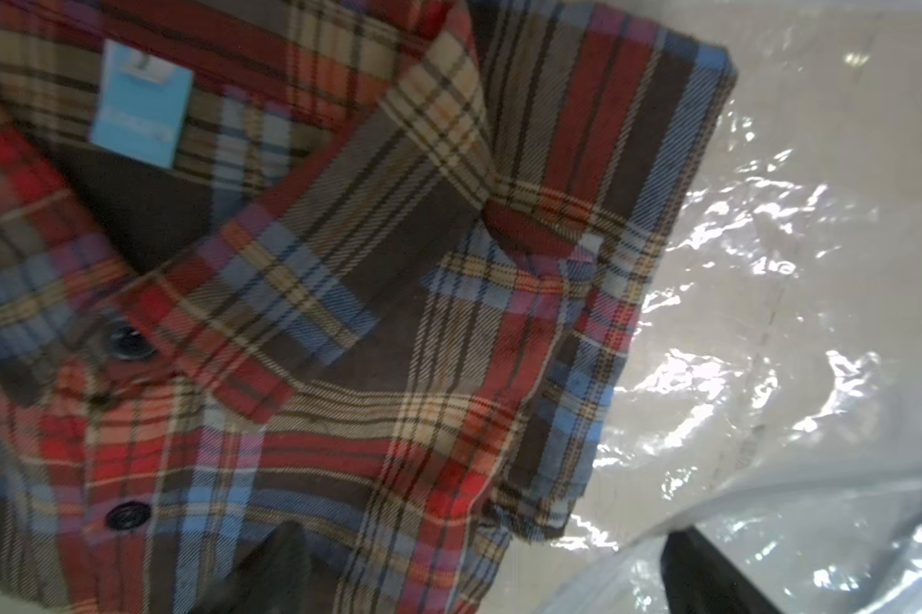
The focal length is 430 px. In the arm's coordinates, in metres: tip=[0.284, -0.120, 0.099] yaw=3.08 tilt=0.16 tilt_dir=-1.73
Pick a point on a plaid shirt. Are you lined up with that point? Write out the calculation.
Plaid shirt: pixel (375, 270)
Going straight down, the gripper lands at: (495, 406)
Offset right in the image ≈ -0.034 m
Offset up in the image ≈ 0.048 m
Image right, in the arm's axes = (cos(yaw), sin(yaw)) = (cos(3.08), sin(3.08)) = (-0.998, 0.062)
Image up, in the arm's axes = (-sin(yaw), cos(yaw)) = (-0.062, -0.998)
Move = offset right × image right + offset up × image up = -0.034 × (-0.998, 0.062) + 0.048 × (-0.062, -0.998) = (0.031, -0.050) m
New position = tip + move = (0.284, -0.120) + (0.031, -0.050) = (0.315, -0.170) m
Distance to move = √(0.031² + (-0.050)²) = 0.059 m
Lined up (within 0.02 m)? 0.059 ≥ 0.02, so no
